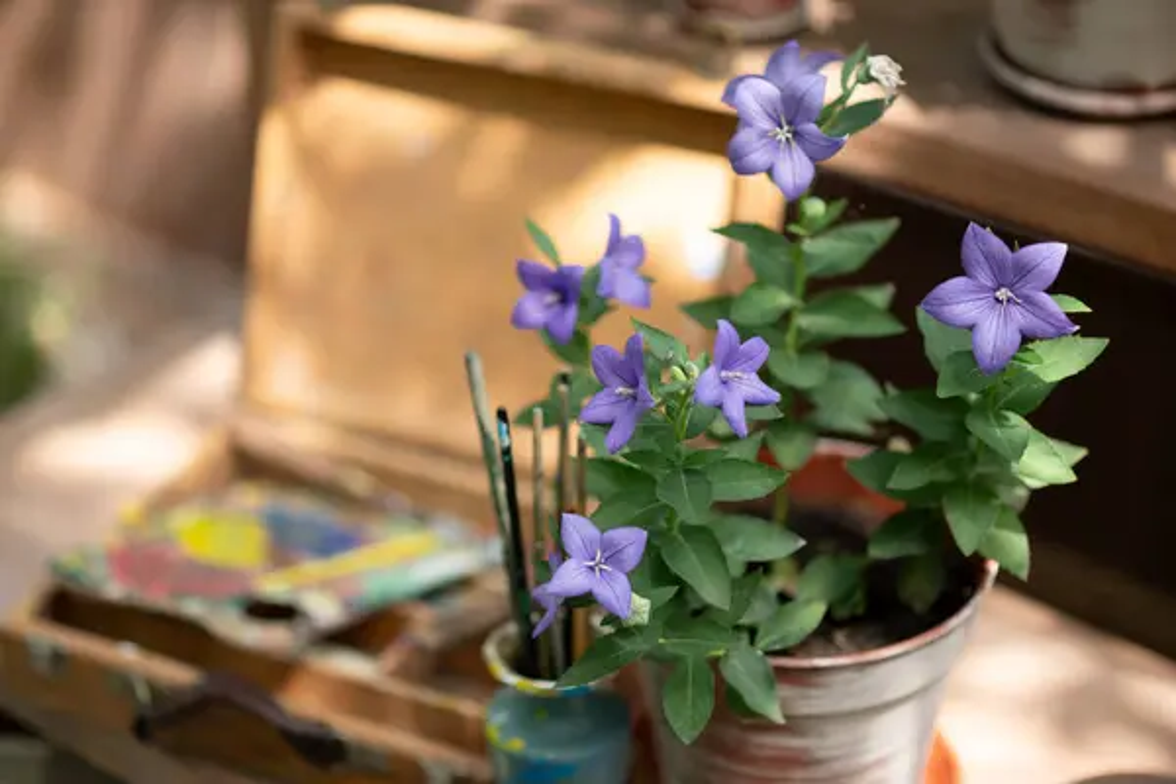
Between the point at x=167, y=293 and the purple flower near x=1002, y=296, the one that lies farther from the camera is the point at x=167, y=293.
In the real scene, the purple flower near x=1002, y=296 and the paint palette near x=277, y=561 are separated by 69 cm, point to point.
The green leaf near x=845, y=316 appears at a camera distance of 132 cm.
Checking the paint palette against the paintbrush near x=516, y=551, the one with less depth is the paintbrush.
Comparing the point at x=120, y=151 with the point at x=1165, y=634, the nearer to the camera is the point at x=1165, y=634.
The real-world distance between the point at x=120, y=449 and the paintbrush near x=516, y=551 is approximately 56 cm.
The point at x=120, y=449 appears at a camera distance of 182 cm.
